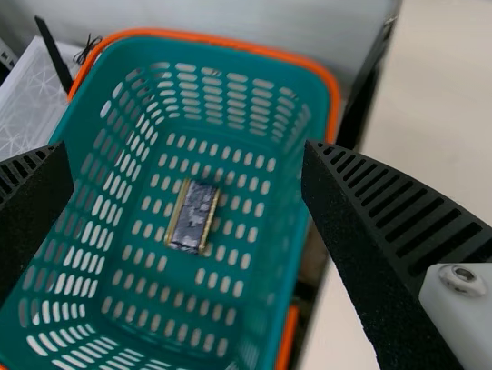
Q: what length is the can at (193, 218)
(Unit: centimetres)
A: Best guess, 9.1 centimetres.
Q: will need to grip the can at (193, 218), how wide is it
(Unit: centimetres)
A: About 5.2 centimetres, judging by the image.
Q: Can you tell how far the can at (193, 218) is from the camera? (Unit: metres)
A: Somewhere near 0.468 metres.
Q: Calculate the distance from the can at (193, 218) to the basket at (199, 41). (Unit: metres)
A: roughly 0.225 metres
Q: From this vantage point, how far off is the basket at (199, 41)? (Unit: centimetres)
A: It's about 42.5 centimetres away.
